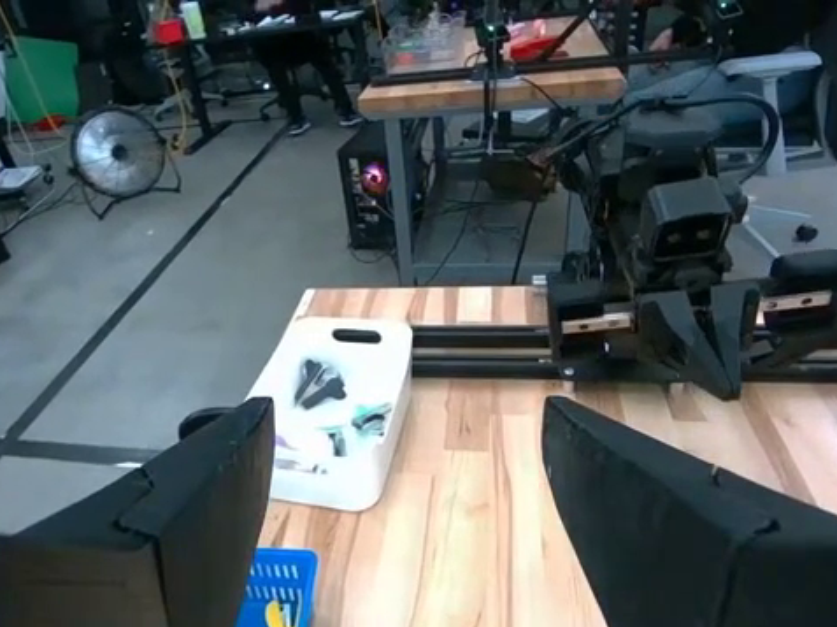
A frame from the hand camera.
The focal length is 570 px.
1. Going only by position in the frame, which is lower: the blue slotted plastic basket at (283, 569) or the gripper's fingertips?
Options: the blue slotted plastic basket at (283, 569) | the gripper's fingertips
the blue slotted plastic basket at (283, 569)
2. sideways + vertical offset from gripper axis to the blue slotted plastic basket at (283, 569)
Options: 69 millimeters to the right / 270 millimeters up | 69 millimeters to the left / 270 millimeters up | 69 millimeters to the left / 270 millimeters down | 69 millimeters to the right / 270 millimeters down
69 millimeters to the left / 270 millimeters down
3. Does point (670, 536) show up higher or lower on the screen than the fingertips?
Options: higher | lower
lower
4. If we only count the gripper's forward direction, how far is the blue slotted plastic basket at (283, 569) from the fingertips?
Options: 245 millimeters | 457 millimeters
245 millimeters
